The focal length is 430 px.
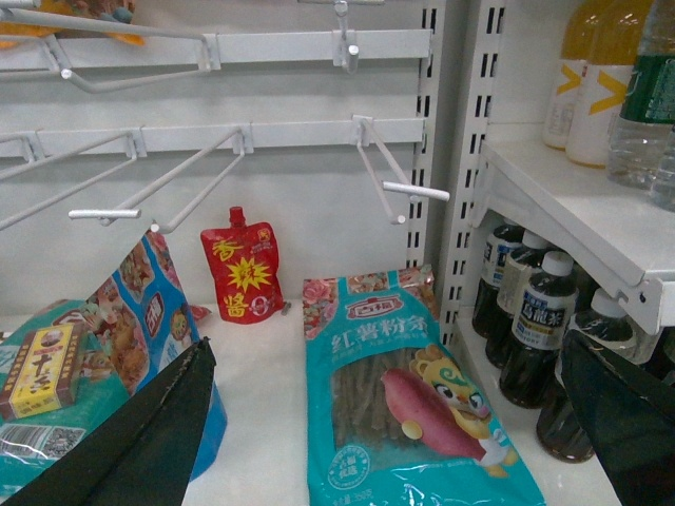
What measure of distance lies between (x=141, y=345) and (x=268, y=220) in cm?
30.0

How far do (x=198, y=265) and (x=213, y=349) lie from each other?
0.131m

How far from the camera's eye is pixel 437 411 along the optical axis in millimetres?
419

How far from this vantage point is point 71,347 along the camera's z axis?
1.549 feet

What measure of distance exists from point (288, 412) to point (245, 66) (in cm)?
40.4

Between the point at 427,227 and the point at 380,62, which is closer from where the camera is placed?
the point at 380,62

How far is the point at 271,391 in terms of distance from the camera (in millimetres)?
503

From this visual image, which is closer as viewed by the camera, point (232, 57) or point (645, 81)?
point (645, 81)

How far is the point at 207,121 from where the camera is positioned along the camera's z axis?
0.521 m

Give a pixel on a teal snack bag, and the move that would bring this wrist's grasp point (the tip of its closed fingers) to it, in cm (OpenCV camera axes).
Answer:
[406,412], offset (5.0, 12.4, 31.4)

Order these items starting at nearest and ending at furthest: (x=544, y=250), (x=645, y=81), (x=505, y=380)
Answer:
(x=645, y=81)
(x=544, y=250)
(x=505, y=380)

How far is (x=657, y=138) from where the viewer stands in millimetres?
373

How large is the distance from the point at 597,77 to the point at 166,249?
45.9 centimetres

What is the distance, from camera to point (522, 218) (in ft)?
1.491

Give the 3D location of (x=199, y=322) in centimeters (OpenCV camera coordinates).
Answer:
(-21.6, 8.6, 62.3)

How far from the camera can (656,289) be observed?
0.265 metres

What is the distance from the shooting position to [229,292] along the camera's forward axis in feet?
1.956

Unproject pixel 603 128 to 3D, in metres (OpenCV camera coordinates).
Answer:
(0.264, -0.140, 0.431)
